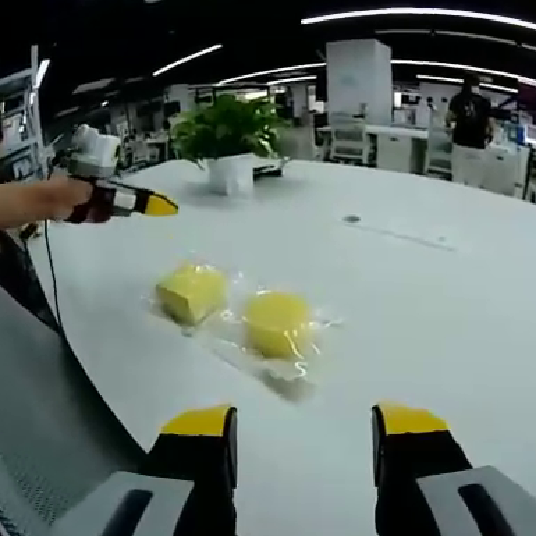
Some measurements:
<question>What does the yellow block at (277, 318) measure across? Round it. Spell it out.</question>
<answer>seven centimetres</answer>
<question>Give the depth of the potted plant at (219, 137) relative to the camera. Round it. Spell it out.</question>
<answer>seventy-three centimetres</answer>
<question>Give the depth of the yellow block at (277, 318) relative to the camera. Round it. Spell it out.</question>
<answer>thirty-three centimetres</answer>
